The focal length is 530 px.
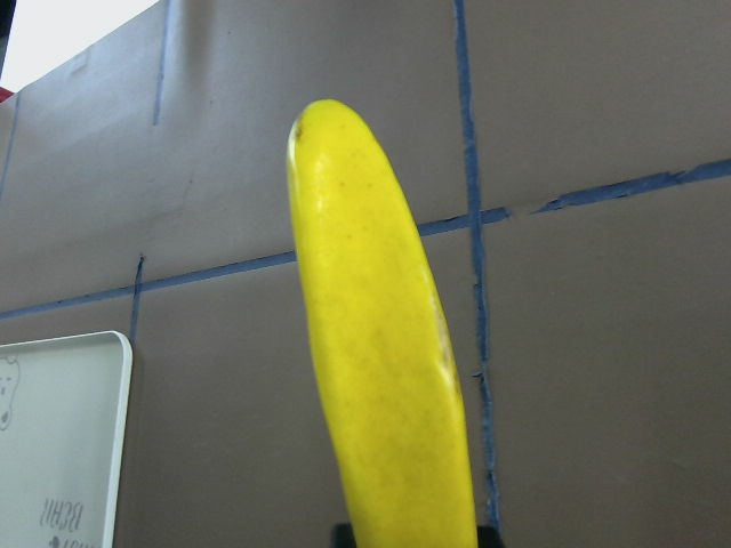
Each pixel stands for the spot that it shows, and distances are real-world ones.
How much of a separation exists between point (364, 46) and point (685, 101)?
274 millimetres

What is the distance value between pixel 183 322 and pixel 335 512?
9.90 inches

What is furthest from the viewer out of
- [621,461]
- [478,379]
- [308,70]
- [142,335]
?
[142,335]

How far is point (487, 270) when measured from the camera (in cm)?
37.2

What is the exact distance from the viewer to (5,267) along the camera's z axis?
79.2 cm

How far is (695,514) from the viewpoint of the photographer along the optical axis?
27.8cm

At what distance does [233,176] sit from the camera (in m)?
0.545

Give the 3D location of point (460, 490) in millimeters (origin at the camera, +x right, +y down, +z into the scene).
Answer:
(22, 52, 125)

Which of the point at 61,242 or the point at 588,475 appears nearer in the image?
the point at 588,475

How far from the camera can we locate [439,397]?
12.7 centimetres

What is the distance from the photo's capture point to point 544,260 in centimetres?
35.1

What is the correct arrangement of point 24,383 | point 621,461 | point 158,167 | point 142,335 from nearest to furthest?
point 621,461 < point 142,335 < point 158,167 < point 24,383

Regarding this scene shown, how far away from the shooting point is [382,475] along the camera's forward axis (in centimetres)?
12.3

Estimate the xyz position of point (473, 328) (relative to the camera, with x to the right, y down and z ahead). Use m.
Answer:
(0.074, 0.039, 0.368)

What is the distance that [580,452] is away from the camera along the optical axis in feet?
1.031

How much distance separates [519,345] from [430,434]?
0.239 metres

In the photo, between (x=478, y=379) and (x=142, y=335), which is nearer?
(x=478, y=379)

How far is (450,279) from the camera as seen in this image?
15.19 inches

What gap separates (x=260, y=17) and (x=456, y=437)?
57.0cm

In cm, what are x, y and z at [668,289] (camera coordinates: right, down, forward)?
(17.6, 1.0, 30.8)

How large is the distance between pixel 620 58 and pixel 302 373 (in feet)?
1.088

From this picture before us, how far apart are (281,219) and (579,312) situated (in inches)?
10.94

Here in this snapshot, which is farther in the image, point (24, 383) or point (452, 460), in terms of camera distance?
point (24, 383)
